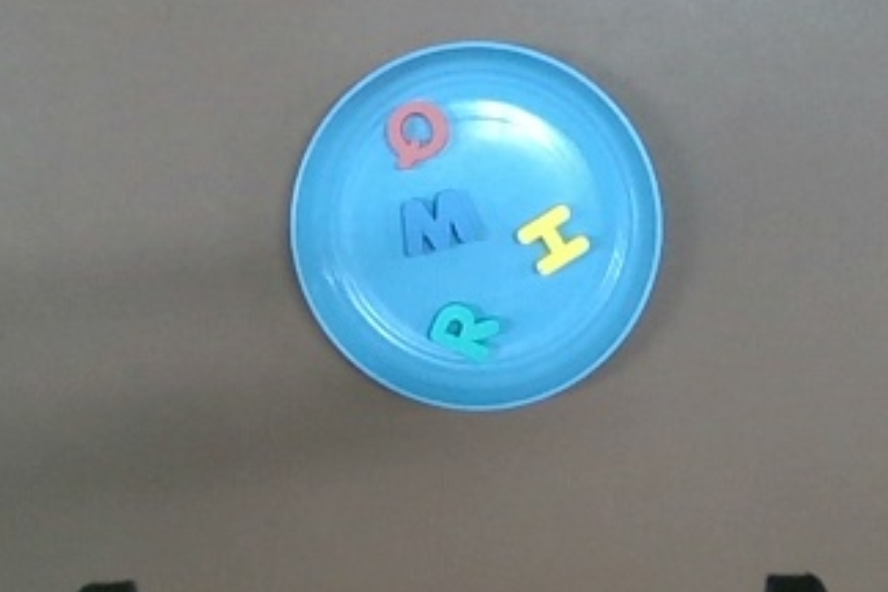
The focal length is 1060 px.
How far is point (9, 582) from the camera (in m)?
0.613
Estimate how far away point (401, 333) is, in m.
0.585
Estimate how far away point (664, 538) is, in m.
0.610
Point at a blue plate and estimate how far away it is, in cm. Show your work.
Pixel: (475, 215)
Edge pixels: (291, 224), (661, 224)
Size in pixels = 661 - 291 = 370 px
Actual size: about 19.7 cm
Depth = focal length * actual size / size in pixels = 1060 * 19.7 / 370 = 56.4 cm
